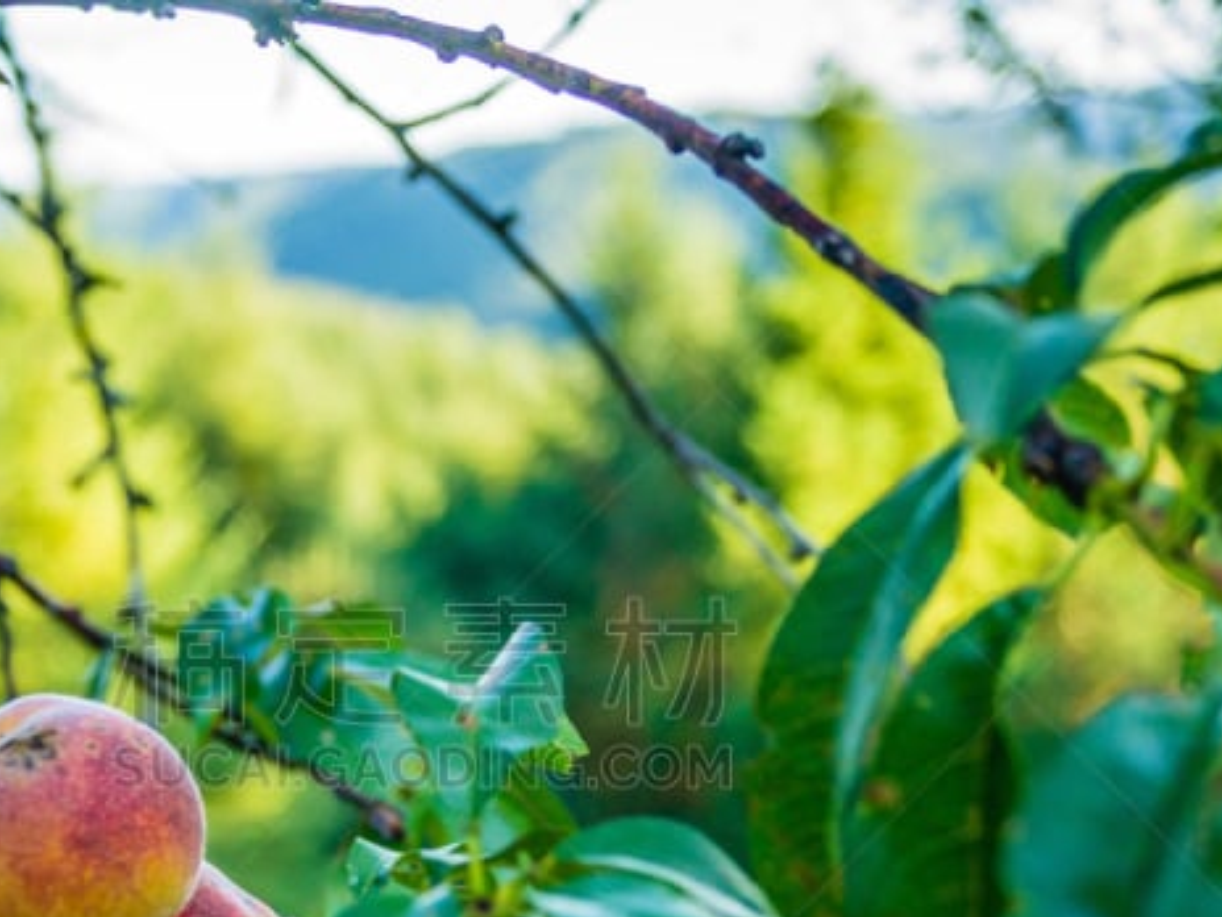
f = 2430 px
Give me the depth of the green leaf at pixel column 841, row 686. Give it in inches. 17.3 inches
The spot at pixel column 904, row 702: more than 20 inches from the lens or not? No
How far is the spot at pixel column 986, row 649 from me, looking through this camera? Give it in inches. 17.3 inches
From the camera's point of view, is the spot at pixel column 886, row 852 more than 10 inches away? Yes
